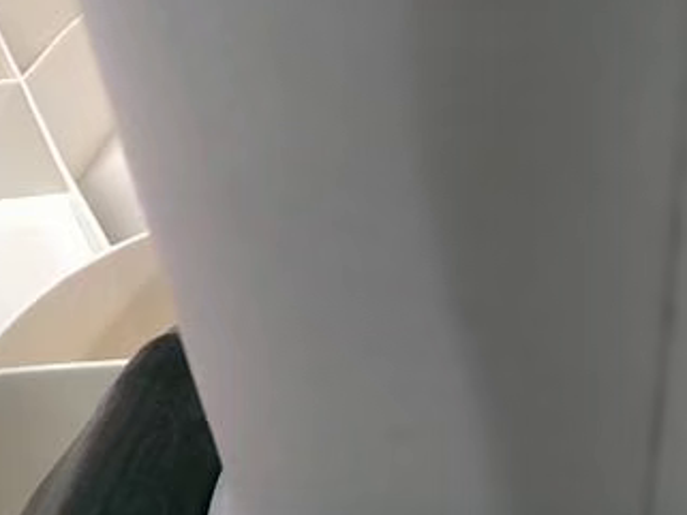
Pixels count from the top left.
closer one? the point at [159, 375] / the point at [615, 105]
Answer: point at [615, 105]
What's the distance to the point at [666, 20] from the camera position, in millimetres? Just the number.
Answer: 44
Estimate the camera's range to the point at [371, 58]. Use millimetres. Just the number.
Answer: 45
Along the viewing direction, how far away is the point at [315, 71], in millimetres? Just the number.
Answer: 46
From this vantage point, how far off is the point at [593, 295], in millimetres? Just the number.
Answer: 52
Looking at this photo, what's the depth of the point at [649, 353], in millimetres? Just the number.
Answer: 54
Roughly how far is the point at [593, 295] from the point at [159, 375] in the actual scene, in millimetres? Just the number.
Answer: 36
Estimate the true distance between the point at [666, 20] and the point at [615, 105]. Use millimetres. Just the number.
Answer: 5
